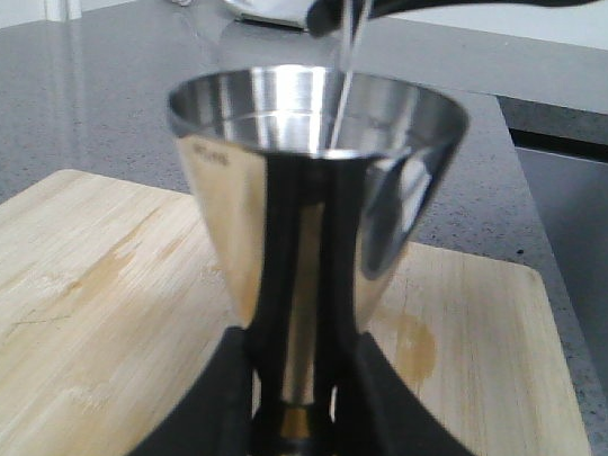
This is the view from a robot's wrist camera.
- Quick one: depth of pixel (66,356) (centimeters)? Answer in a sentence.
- The depth of pixel (66,356) is 20.1 cm.
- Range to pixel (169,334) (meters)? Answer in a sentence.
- Pixel (169,334) is at a depth of 0.217 m.
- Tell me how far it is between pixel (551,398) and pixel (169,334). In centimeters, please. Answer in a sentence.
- distance from pixel (551,398) to pixel (169,334) is roughly 14.6 cm
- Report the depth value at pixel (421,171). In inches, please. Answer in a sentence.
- The camera sees pixel (421,171) at a depth of 2.9 in.
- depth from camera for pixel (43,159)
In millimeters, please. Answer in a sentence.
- The camera sees pixel (43,159) at a depth of 383 mm.
